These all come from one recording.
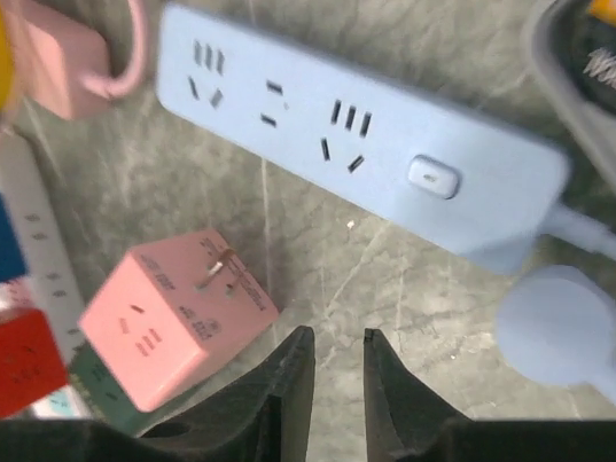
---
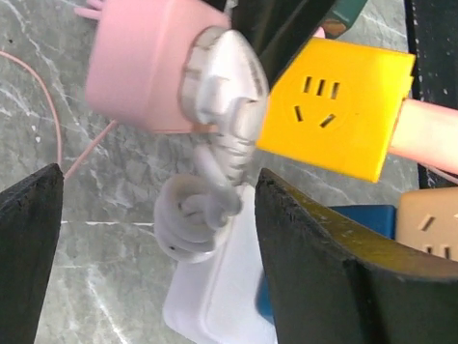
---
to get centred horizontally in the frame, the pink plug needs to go right.
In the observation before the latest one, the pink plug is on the left.
